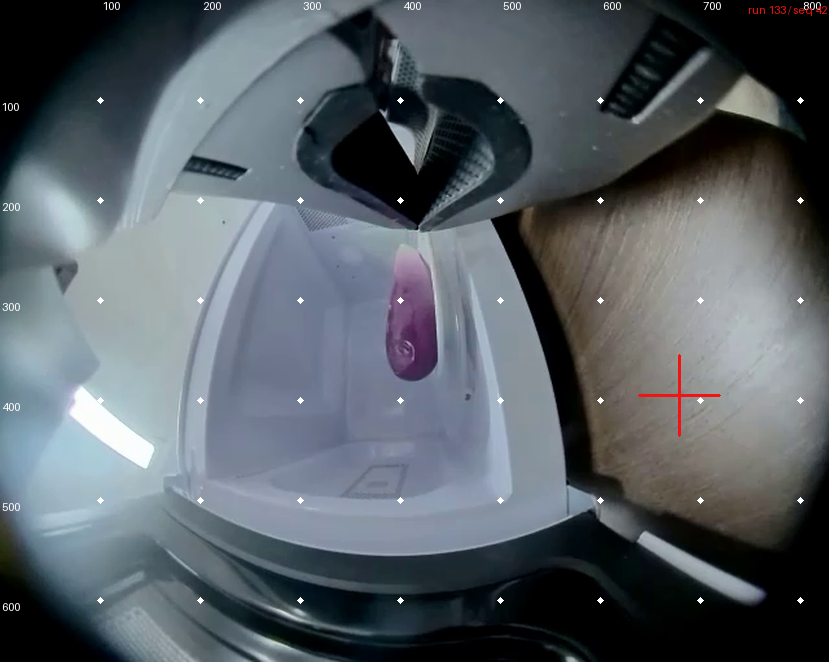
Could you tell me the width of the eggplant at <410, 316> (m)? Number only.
0.037
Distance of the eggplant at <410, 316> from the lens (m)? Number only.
0.147
